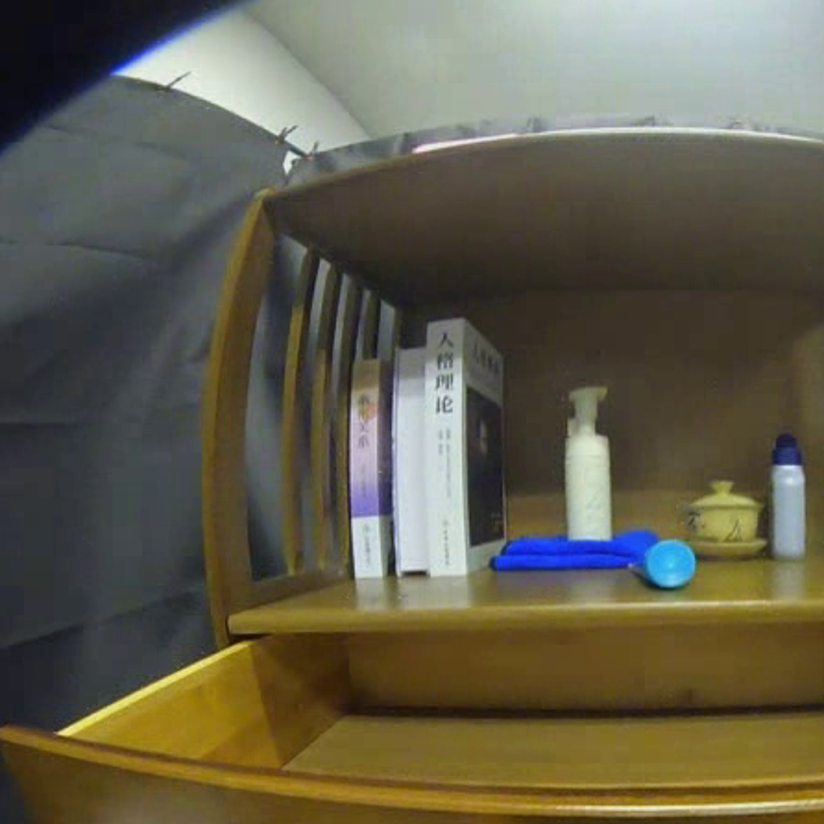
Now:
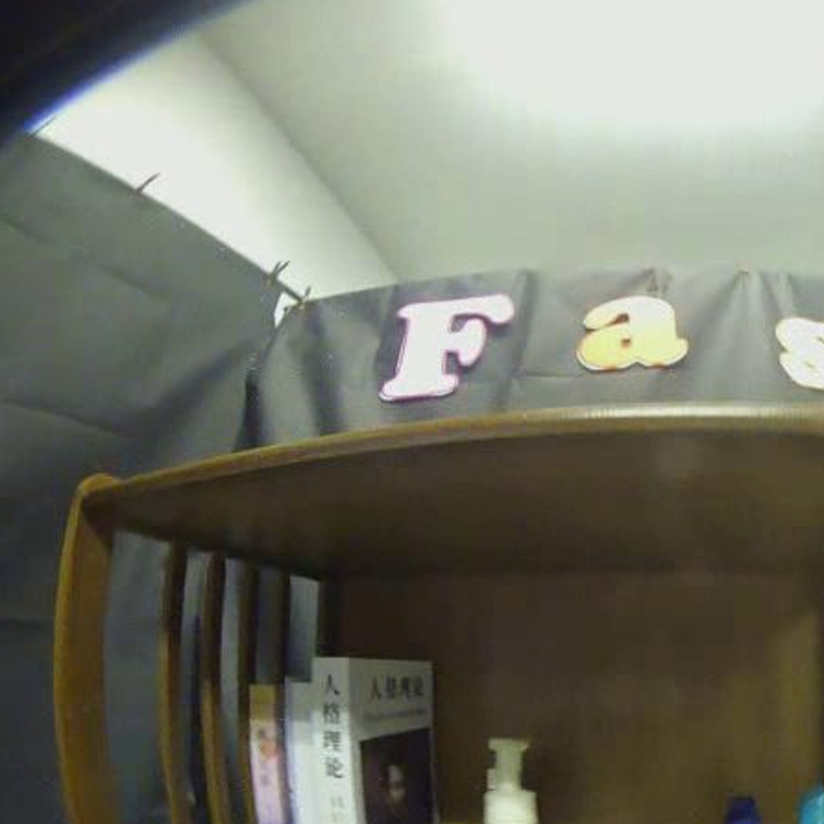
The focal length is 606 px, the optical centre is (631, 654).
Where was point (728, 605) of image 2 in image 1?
[755, 318]
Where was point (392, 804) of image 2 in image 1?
[481, 456]
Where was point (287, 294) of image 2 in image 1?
[292, 152]
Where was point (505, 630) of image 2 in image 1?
[566, 335]
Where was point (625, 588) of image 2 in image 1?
[669, 303]
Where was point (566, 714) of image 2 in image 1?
[622, 398]
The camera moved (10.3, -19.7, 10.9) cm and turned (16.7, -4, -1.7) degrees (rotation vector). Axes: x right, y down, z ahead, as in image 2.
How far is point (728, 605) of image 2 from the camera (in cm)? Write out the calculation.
Same point in image 1: (755, 318)
Lens distortion: too large to triangulate
Depth ≈ 56.1 cm
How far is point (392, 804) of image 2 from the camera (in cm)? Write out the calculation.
Same point in image 1: (481, 456)
Lens distortion: too large to triangulate
Depth ≈ 46.8 cm
